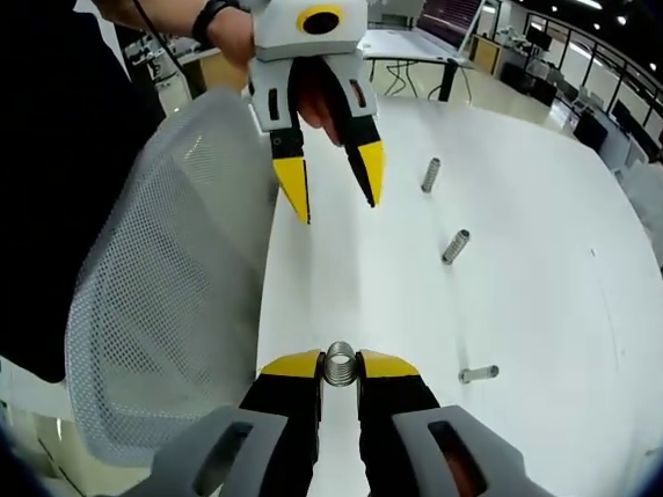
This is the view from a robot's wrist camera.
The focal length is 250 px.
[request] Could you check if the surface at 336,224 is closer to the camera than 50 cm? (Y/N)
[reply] Y
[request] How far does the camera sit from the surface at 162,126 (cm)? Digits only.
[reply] 20.3
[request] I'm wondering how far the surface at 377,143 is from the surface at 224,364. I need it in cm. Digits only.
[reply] 28.0
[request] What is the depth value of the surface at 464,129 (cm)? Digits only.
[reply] 44.7
